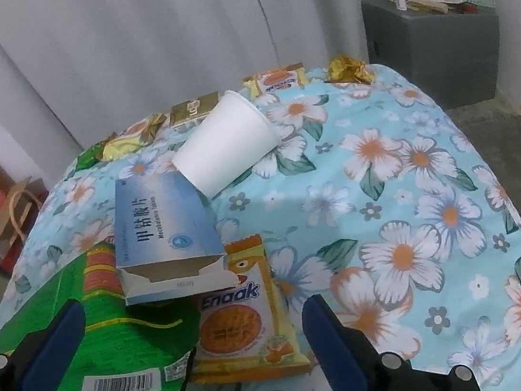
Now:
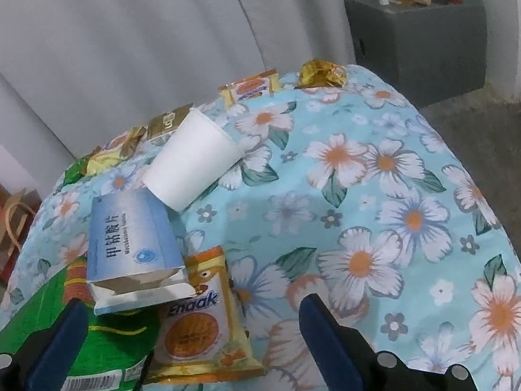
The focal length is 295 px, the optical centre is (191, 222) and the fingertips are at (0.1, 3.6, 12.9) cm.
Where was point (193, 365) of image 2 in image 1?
[234, 362]
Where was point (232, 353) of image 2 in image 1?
[278, 348]
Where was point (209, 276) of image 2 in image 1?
[247, 266]
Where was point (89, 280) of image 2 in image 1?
[120, 266]
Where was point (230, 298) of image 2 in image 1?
[273, 289]
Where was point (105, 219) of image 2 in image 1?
[132, 202]
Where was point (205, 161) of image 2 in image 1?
[240, 146]
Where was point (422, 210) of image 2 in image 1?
[457, 206]
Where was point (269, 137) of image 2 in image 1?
[303, 127]
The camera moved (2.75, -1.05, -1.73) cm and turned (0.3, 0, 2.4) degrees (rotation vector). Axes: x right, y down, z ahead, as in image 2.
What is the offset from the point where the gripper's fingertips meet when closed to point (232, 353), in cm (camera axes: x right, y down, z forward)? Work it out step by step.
Match in image 1: (278, 348)
Lens distortion: too large to triangulate
Depth ≈ 17.1 cm
Right of the camera ≈ 2.5 cm
Down from the camera ≈ 8.2 cm
Offset = (right, down, depth) - fingertips = (2.5, 8.2, 17.1) - (0.1, 3.6, 12.9) = (2.4, 4.6, 4.2) cm
Would closing now pinch that exact spot? no
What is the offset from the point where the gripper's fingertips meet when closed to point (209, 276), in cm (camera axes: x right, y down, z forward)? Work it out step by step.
Match in image 1: (247, 266)
Lens distortion: small
Corrected for the turn = (247, 266) rotated by (-0.3, 0, -2.4) degrees = (249, 265)
Disparity in x = 249 - 209 = 40 px
Pixels from centre = 249 - 191 = 58 px
Depth = (focal length · move right - pixels from centre · move ahead) / disparity = (295 · 2.75 - 58 · (-1.73)) / 40 = (811.25 - (-100.34)) / 40 = 911.59 / 40 = 22.8 cm
Right of the camera = (x - centre x) · depth / focal length = (209 - 191) · 22.8 / 295 = 1.4 cm
Down from the camera = (y - centre y) · depth / focal length = (276 - 222) · 22.8 / 295 = 4.2 cm
Offset = (right, down, depth) - fingertips = (1.4, 4.2, 22.8) - (0.1, 3.6, 12.9) = (1.3, 0.6, 9.9) cm
Would closing now pinch that exact spot? no
